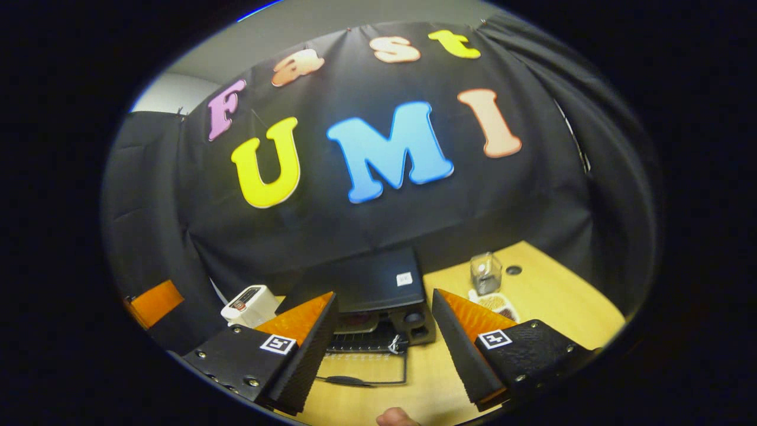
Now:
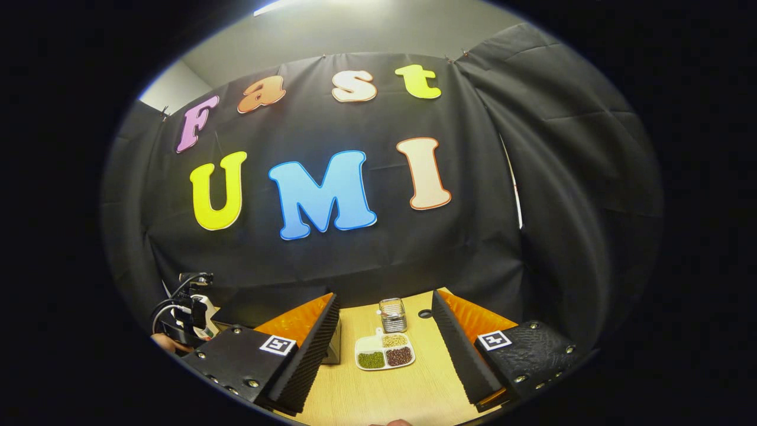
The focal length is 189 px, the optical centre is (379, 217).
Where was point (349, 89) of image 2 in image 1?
[392, 52]
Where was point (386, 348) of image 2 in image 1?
hidden
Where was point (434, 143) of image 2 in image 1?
[492, 94]
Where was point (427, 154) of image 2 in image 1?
[489, 104]
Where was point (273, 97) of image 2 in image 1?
[312, 65]
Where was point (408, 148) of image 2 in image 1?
[470, 98]
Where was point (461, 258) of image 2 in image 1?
[538, 212]
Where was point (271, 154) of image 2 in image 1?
[324, 116]
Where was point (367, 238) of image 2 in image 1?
[445, 191]
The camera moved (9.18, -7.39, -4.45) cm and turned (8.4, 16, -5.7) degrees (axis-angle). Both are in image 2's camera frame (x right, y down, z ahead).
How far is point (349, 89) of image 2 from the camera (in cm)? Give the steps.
In image 1: (392, 52)
Lens distortion: too large to triangulate
Depth ~ 58.7 cm
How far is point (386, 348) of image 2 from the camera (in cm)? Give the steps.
In image 1: hidden, so can't triangulate
Depth ~ 42.0 cm
